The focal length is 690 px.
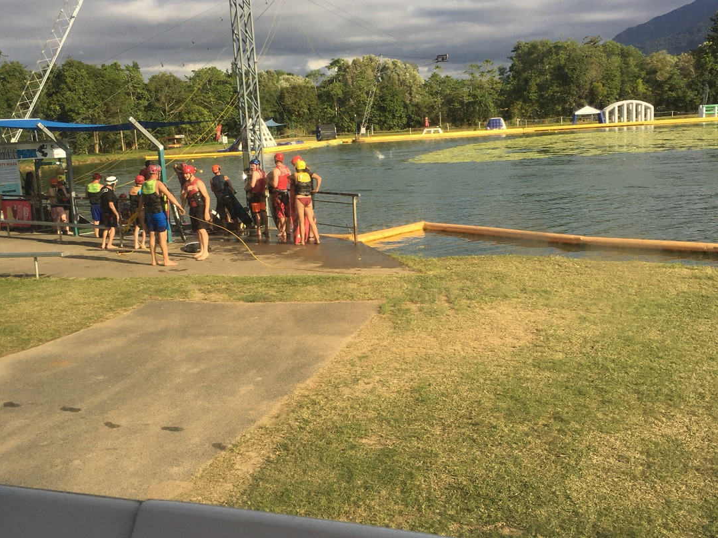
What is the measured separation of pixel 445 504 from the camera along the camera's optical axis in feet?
12.8

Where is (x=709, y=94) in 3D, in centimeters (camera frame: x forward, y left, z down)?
(7933, -4022, -2000)

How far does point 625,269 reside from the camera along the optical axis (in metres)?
9.72

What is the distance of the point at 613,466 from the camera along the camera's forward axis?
424 cm

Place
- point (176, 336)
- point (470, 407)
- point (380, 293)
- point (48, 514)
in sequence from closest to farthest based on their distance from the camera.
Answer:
point (48, 514) < point (470, 407) < point (176, 336) < point (380, 293)

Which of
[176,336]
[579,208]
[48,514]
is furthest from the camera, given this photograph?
[579,208]

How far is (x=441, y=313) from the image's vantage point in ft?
25.3

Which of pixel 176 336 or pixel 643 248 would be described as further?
pixel 643 248

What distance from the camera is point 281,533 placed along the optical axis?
2707mm

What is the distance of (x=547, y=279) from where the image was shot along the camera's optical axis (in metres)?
9.19

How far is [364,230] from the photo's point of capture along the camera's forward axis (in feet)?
62.5

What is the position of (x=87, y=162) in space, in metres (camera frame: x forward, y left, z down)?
(61.43, 24.11, -9.51)

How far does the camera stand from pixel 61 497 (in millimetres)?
3007

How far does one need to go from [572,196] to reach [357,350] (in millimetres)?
19277

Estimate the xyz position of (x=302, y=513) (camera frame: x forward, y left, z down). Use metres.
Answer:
(3.87, 0.32, 1.37)

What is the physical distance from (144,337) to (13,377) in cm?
138

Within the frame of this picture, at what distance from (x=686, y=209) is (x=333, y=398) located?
1762 cm

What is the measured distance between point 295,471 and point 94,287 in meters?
6.44

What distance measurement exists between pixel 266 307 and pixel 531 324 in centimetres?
315

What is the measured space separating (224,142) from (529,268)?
70.2m

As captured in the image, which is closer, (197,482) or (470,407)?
(197,482)

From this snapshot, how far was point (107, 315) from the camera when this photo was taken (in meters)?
8.23

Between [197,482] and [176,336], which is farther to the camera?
[176,336]
